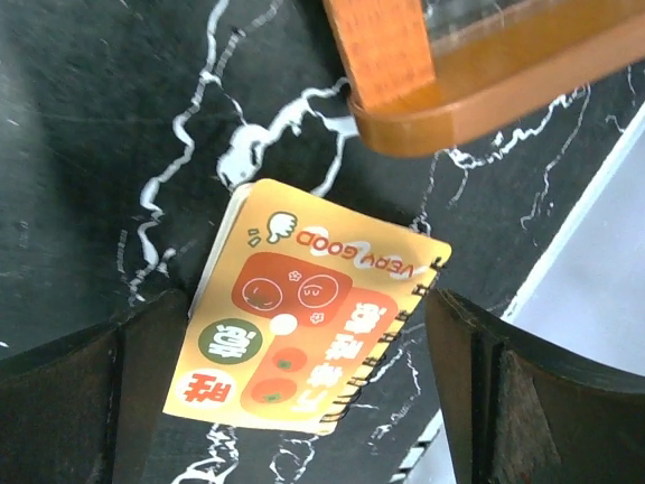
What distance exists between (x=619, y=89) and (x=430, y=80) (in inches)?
3.82

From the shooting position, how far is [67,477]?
78 mm

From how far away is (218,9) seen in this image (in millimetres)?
110

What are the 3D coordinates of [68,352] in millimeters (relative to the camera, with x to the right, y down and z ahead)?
(-50, 22, 87)

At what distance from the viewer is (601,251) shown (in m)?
0.206

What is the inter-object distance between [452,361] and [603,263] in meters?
0.138

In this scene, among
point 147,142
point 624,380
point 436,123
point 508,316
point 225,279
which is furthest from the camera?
point 508,316

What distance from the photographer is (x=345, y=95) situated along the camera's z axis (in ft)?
0.429

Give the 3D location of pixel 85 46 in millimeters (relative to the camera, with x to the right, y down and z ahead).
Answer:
(-57, -47, 106)

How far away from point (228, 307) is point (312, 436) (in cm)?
10.4

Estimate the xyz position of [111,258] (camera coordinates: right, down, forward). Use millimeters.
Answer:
(-66, 5, 138)

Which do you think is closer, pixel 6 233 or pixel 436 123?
pixel 436 123

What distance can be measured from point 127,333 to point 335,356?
0.322 ft

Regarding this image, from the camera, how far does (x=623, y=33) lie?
0.321 ft

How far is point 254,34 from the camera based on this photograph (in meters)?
0.115

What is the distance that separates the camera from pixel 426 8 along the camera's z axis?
12.2cm

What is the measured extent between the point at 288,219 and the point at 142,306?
5.1cm

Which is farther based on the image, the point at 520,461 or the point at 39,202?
the point at 39,202

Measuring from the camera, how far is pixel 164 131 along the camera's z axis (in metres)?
0.122

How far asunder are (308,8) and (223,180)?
54 mm

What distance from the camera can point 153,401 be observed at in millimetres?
119

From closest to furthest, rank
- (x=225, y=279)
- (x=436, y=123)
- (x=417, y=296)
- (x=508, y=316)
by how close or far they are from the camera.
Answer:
(x=436, y=123) → (x=225, y=279) → (x=417, y=296) → (x=508, y=316)
